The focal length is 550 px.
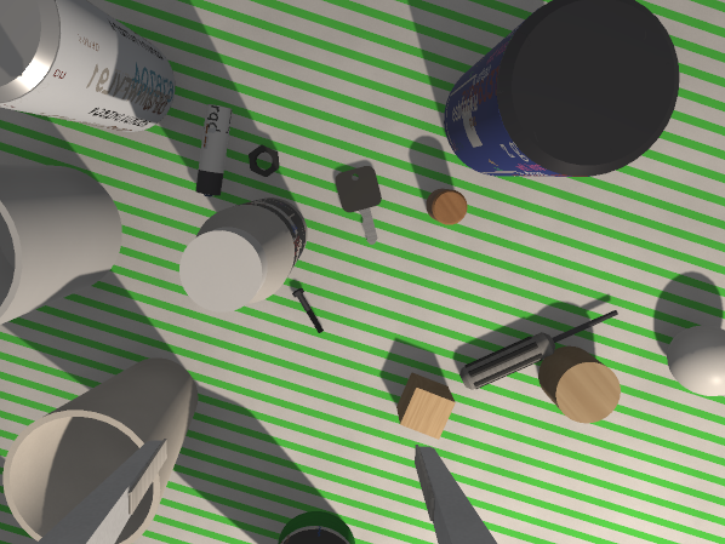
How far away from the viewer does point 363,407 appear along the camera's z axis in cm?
34.5

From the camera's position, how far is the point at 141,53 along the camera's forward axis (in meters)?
0.26

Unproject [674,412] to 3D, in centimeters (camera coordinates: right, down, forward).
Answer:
(19.4, 8.7, 35.0)

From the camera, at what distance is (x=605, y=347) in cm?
34.2

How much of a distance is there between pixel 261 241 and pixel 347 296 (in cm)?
12.6

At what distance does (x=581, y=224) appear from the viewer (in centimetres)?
32.8

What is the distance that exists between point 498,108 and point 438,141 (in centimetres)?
11.8

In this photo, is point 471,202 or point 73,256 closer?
point 73,256

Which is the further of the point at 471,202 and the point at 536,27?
the point at 471,202

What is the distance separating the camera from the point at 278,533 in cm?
35.9

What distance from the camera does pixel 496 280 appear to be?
333 millimetres

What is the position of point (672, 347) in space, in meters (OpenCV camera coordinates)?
(0.179, 0.043, 0.326)

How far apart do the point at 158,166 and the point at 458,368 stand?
0.22m

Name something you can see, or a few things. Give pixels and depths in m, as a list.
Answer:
- block [424,406]: 0.320 m
- cup [97,448]: 0.303 m
- key [360,196]: 0.319 m
- cylinder [446,206]: 0.298 m
- bolt [308,309]: 0.328 m
- nut [255,156]: 0.309 m

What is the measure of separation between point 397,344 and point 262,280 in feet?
0.51

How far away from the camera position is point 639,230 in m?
0.33

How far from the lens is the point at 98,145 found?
0.31m
